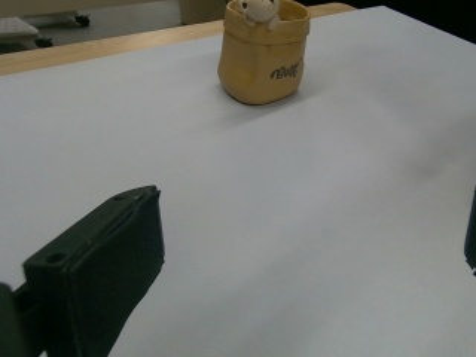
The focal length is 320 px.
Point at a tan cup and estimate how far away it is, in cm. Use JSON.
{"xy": [261, 66], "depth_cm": 28.2}
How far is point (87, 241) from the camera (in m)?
0.062
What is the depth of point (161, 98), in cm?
30.2
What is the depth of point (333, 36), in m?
0.473
